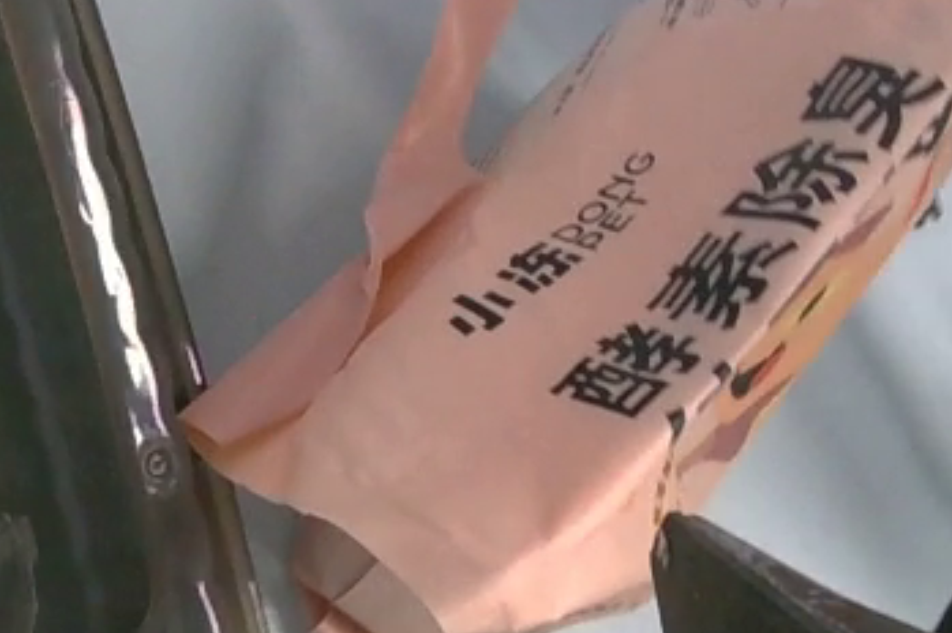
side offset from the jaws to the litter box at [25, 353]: Left by 8.7 cm.
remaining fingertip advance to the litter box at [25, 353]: 11.6 cm.
